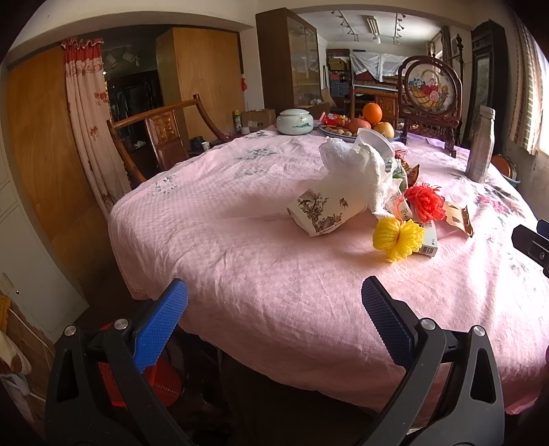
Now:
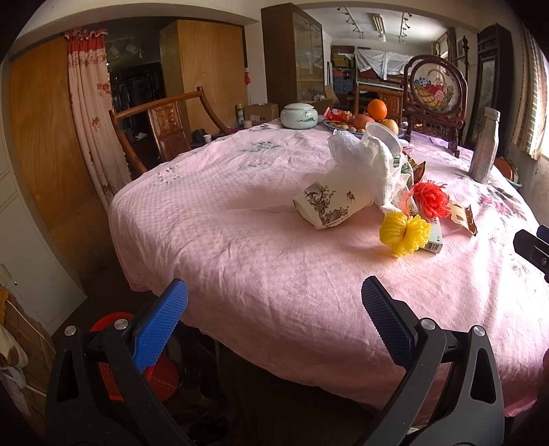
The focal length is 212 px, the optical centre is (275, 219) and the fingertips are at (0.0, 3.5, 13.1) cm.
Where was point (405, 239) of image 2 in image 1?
[399, 244]
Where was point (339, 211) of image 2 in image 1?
[332, 218]
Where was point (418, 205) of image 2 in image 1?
[412, 209]
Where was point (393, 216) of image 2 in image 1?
[386, 222]
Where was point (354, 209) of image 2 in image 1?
[348, 215]
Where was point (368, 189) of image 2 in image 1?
[361, 195]
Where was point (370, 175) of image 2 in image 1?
[361, 181]
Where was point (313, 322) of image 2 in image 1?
[307, 328]
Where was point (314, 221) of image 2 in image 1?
[308, 228]
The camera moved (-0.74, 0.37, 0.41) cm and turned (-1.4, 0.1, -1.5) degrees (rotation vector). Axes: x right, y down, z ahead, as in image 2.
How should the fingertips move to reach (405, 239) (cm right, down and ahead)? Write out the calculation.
In image 1: (399, 244)
Lens distortion: too large to triangulate
Depth ≈ 18.0 cm
Right of the camera ≈ 12.9 cm
Down from the camera ≈ 2.0 cm
Offset = (right, down, depth) − fingertips = (12.9, 2.0, 18.0) − (0.0, 3.5, 13.1) = (12.9, -1.5, 4.9) cm
Between the fingers? no
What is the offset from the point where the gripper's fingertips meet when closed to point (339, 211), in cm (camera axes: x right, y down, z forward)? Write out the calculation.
In image 1: (332, 218)
Lens distortion: small
With the camera's turn undone = (332, 218) rotated by (1.4, -0.1, 1.5) degrees = (332, 214)
Disparity in x = 332 − 339 = -7 px, too small to triangulate
Depth ≈ 23.2 cm
Right of the camera ≈ 7.3 cm
Down from the camera ≈ -0.9 cm
Offset = (right, down, depth) − fingertips = (7.3, -0.9, 23.2) − (0.0, 3.5, 13.1) = (7.3, -4.4, 10.1) cm
Between the fingers? no
